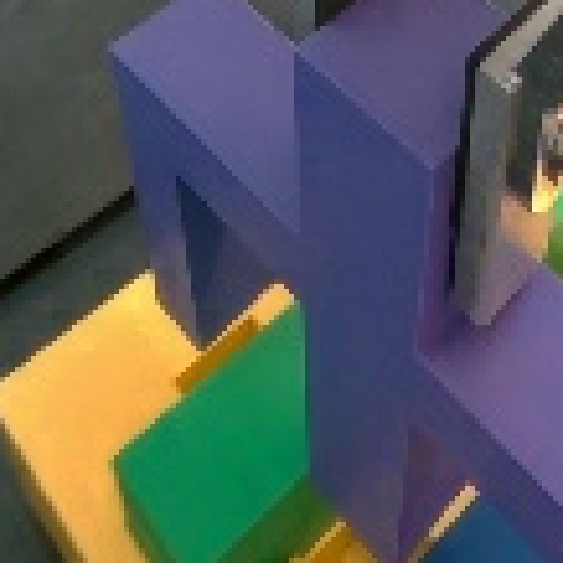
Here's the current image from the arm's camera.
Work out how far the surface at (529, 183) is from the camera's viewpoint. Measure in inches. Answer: 4.4
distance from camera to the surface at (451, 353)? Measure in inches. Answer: 5.5
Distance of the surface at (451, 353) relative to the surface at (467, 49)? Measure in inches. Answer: 1.5
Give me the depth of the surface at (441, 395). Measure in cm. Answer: 14.0
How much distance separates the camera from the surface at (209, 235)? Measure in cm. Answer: 20.9
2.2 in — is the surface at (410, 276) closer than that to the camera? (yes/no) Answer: No
